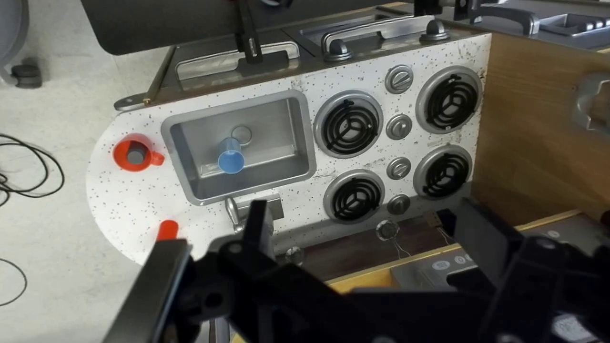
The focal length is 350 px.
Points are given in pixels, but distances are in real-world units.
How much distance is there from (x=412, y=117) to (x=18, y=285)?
1495 mm

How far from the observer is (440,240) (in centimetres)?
72.5

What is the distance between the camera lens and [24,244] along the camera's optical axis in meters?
1.214

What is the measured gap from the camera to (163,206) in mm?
643

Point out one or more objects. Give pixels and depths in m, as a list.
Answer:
- bottle (167, 230): 0.647 m

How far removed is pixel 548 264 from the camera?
0.102 metres

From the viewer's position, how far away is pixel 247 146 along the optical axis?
2.275ft

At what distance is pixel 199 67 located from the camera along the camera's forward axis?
64.5 cm

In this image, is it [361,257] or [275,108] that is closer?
[275,108]

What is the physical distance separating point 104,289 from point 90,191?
98.2 centimetres

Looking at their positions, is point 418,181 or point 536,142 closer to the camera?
point 536,142

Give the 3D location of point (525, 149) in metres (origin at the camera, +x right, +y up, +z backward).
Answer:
(0.395, 0.038, -0.623)

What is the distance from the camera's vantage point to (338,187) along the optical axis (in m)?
0.696

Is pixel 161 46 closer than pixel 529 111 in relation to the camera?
Yes

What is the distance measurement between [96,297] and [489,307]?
163.6cm

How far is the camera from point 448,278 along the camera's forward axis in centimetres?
46.9

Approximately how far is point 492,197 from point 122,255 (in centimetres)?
126.1

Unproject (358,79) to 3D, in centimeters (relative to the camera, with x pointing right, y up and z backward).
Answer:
(9.5, 16.3, -61.6)
